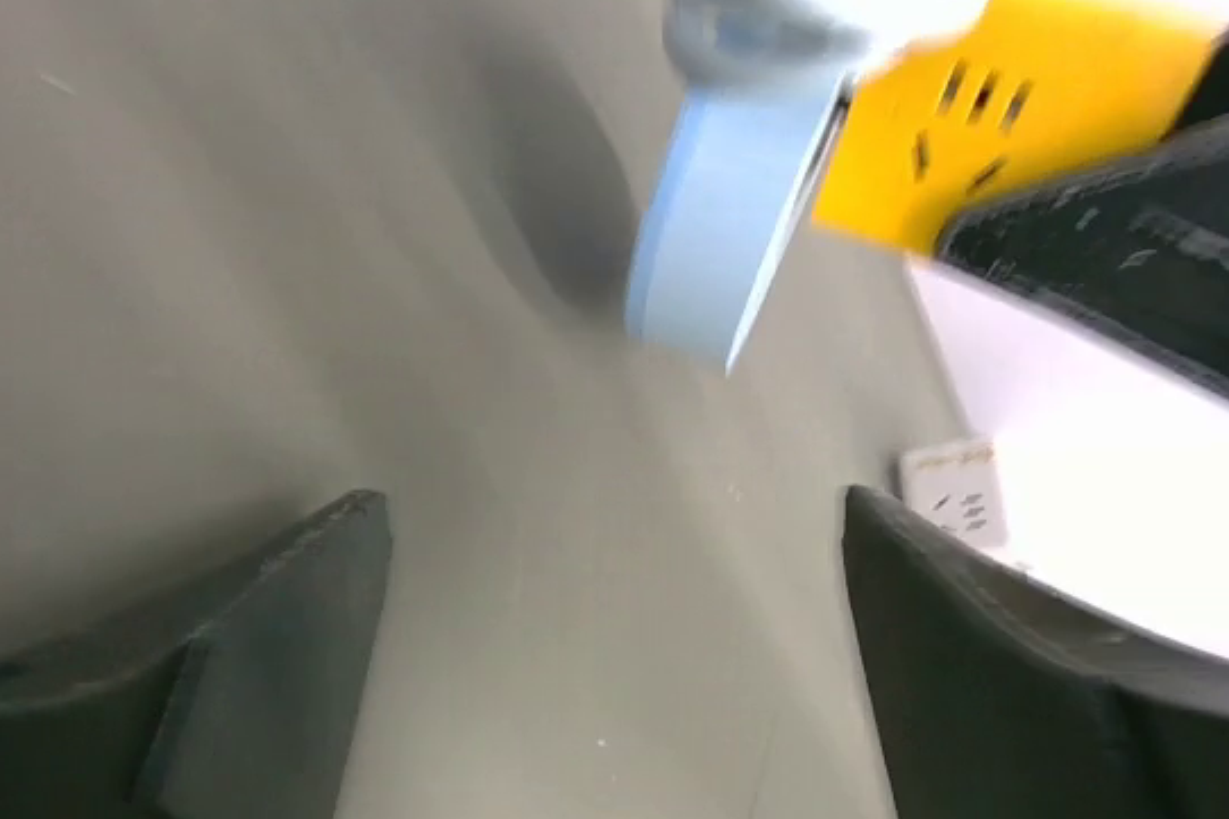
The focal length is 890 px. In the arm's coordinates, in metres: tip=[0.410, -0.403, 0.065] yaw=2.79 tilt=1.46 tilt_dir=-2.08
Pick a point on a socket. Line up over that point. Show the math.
Socket: pixel (1014, 87)
Spot straight below the gripper: (421, 559)
Error right in the picture ≈ 0.028 m
Error up in the picture ≈ 0.077 m
Picture right, in the arm's axes = (cos(yaw), sin(yaw)) = (cos(2.79), sin(2.79)) = (-0.939, 0.344)
Picture up, in the arm's axes = (-sin(yaw), cos(yaw)) = (-0.344, -0.939)
Move = error right · picture right + error up · picture up = 0.028 · (-0.939, 0.344) + 0.077 · (-0.344, -0.939) = (-0.053, -0.063) m
Target = tip + move = (0.410, -0.403) + (-0.053, -0.063) = (0.357, -0.466) m
Length of the move = √((-0.053)² + (-0.063)²) = 0.082 m
Lined up before moving (within 0.02 m)? 0.082 ≥ 0.02, so no
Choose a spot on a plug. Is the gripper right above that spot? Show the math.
Plug: pixel (719, 223)
Spot straight below the gripper: (421, 559)
Error right in the picture ≈ 0.007 m
Error up in the picture ≈ 0.056 m
Picture right, in the arm's axes = (cos(yaw), sin(yaw)) = (cos(2.79), sin(2.79)) = (-0.939, 0.344)
Picture up, in the arm's axes = (-sin(yaw), cos(yaw)) = (-0.344, -0.939)
Move = error right · picture right + error up · picture up = 0.007 · (-0.939, 0.344) + 0.056 · (-0.344, -0.939) = (-0.026, -0.050) m
Target = tip + move = (0.410, -0.403) + (-0.026, -0.050) = (0.384, -0.453) m
Length of the move = √((-0.026)² + (-0.050)²) = 0.056 m
Lined up (within 0.02 m)? 0.056 ≥ 0.02, so no
